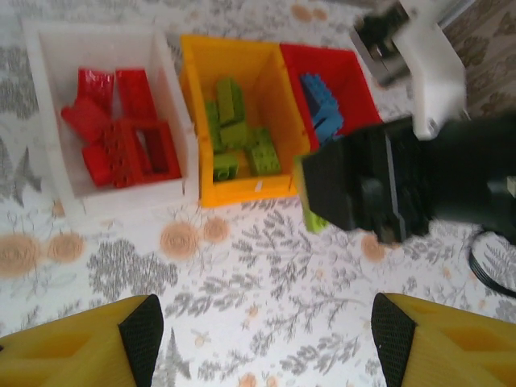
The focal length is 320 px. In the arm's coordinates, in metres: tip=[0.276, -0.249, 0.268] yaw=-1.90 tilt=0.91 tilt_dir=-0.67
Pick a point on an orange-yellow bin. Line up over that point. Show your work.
Orange-yellow bin: at (255, 64)
Where the gripper would land: (165, 319)
Error right in the image ≈ 0.071 m
Error up in the image ≈ 0.293 m
Image right, in the arm's axes = (cos(yaw), sin(yaw)) = (cos(-1.90), sin(-1.90)) = (-0.323, -0.946)
Image up, in the arm's axes = (-sin(yaw), cos(yaw)) = (0.946, -0.323)
Move = error right * image right + error up * image up = 0.071 * (-0.323, -0.946) + 0.293 * (0.946, -0.323) = (0.254, -0.162) m
New position = tip + move = (0.276, -0.249) + (0.254, -0.162) = (0.530, -0.411) m
Length of the move = sqrt(0.254^2 + (-0.162)^2) = 0.301 m
Lined up to begin with (within 0.02 m)? 0.301 >= 0.02, so no
